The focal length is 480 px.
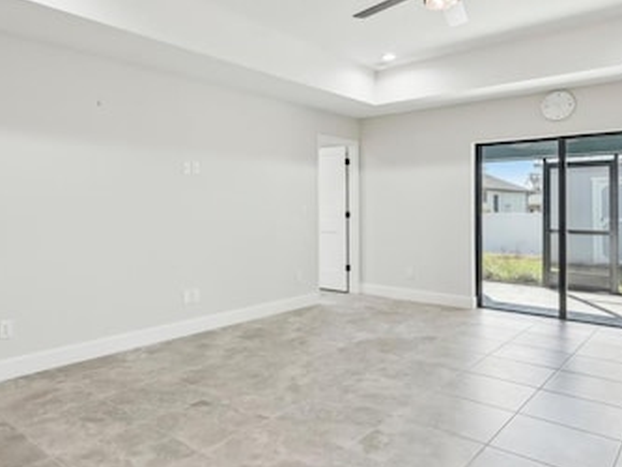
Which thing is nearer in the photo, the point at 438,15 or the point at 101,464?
the point at 101,464

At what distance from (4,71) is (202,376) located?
2.75 metres

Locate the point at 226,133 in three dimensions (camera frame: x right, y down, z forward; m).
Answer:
(-0.93, -1.10, 5.09)

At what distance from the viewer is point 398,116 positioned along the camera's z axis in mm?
6717

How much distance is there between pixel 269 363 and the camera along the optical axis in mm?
4030

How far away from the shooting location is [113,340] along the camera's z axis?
4.14 meters

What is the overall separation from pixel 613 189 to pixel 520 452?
3875 mm

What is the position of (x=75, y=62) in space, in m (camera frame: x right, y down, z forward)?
(-1.98, -1.43, 3.78)

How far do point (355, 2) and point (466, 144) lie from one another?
2812 millimetres

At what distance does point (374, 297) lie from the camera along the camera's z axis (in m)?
6.86

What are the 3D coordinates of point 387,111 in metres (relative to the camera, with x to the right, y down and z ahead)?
(1.02, -1.69, 6.54)

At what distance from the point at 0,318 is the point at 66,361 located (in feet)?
2.09

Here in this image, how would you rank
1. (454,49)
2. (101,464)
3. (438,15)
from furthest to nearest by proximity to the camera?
1. (454,49)
2. (438,15)
3. (101,464)

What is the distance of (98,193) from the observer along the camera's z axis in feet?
13.2

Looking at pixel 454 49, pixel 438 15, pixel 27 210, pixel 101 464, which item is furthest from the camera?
pixel 454 49

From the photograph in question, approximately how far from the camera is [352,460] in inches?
101

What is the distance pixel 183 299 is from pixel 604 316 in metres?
4.56

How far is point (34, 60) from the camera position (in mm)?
3535

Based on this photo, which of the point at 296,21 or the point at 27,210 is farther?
the point at 296,21

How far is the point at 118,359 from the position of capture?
4.00 m

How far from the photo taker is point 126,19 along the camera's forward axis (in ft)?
10.9

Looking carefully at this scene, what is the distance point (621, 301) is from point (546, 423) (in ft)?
11.0
